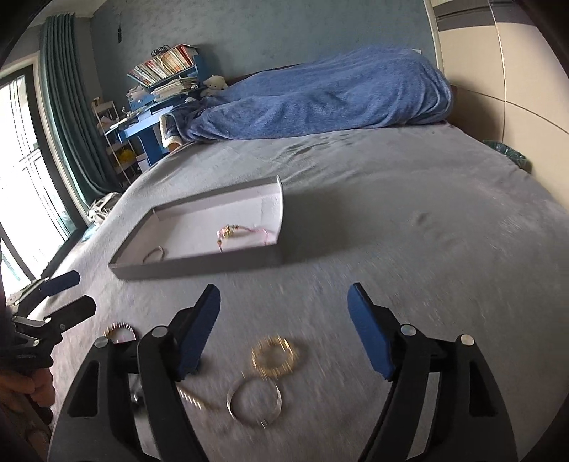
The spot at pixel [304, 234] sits 0.301 metres from the camera.
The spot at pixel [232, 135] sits 0.913 metres from the camera.
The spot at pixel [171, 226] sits 0.403 metres from the camera.
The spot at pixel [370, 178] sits 0.397 metres from the camera.
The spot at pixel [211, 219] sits 0.383 metres from the camera.
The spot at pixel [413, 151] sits 0.479 metres from the camera.
